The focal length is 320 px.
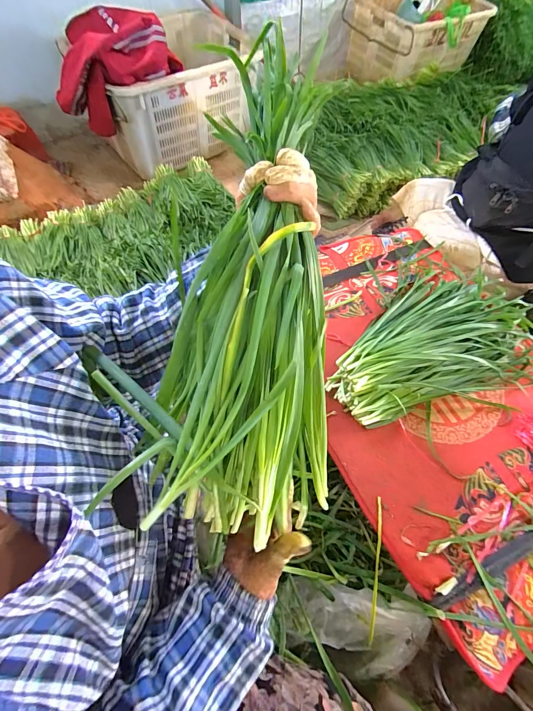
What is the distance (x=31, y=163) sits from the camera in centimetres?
130.9

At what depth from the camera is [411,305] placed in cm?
63.3

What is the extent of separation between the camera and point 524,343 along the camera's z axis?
62.3cm

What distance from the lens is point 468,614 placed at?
1.424 feet

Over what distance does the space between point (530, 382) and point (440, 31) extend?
6.198 ft

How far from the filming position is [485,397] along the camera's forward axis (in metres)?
0.590

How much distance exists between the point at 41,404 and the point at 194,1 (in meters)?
2.447

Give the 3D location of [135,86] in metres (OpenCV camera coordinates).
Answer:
(-0.465, -0.955, 1.124)

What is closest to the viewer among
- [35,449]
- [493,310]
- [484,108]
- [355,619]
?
[35,449]

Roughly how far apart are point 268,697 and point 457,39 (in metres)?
2.569

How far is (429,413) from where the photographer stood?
574 mm

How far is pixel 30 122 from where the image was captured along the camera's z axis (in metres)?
1.568

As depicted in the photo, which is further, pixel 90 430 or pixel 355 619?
pixel 355 619

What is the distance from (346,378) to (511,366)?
34.4 centimetres

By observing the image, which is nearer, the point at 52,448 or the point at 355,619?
the point at 52,448

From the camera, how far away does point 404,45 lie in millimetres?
1534

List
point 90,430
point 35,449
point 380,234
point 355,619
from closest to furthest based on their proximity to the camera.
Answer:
point 35,449 < point 90,430 < point 355,619 < point 380,234

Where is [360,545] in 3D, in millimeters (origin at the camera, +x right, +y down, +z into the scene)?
(170, 343, 572)

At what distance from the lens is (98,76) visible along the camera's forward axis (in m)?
1.124

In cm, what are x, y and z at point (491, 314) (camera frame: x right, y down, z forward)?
(43.1, -7.9, 60.6)

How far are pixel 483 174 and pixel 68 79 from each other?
1456mm

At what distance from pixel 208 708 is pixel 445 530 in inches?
15.63

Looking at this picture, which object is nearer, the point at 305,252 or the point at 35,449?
the point at 35,449
